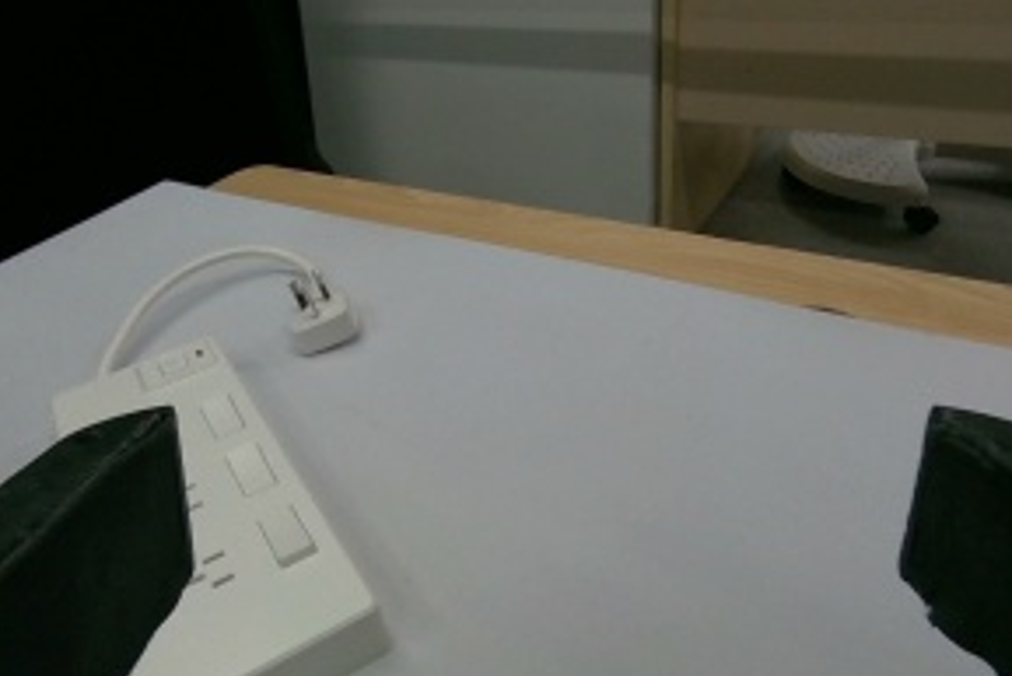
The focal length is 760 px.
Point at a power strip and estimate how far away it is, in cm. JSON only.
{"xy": [271, 628], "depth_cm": 24.8}
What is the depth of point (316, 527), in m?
0.283
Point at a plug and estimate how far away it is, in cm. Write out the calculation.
Position in the image: (323, 323)
Edges: (325, 281), (325, 348)
Apparent size = 348 - 281 = 67 px
Physical size ≈ 3.9 cm
Distance from the camera = focal length * physical size / apparent size = 760 * 3.9 / 67 = 44.2 cm
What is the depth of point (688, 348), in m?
0.384
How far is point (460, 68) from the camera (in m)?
1.600
